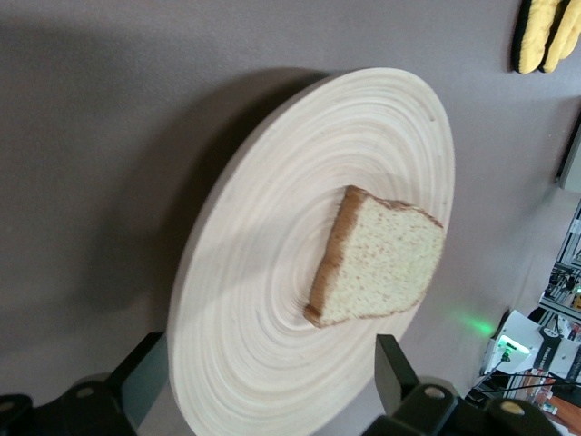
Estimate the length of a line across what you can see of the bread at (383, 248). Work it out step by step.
True size ≈ 11.0 cm
Opposite edges: (360, 317), (400, 201)
Size in the image = √((400 − 360)² + (317 − 201)²) = 123 px
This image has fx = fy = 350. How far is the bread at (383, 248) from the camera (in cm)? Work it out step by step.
Distance from the camera = focal length × true size ÷ size in the image = 350 × 11.0 ÷ 123 = 31.3 cm
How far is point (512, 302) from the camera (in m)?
1.097
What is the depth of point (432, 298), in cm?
55.2
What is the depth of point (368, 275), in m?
0.305
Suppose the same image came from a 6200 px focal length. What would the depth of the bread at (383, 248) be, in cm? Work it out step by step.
Distance from the camera = focal length × true size ÷ size in the image = 6200 × 11.0 ÷ 123 = 554.5 cm
